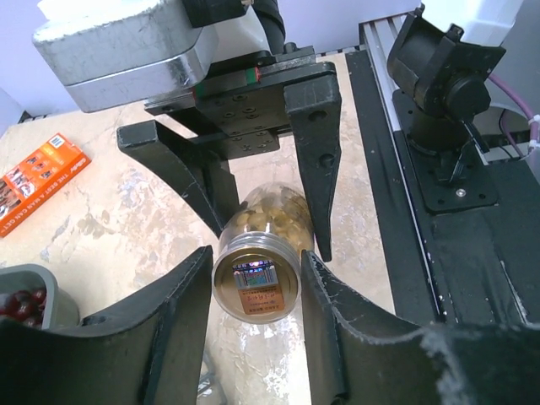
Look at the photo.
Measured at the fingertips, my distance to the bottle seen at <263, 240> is 1.0 cm.
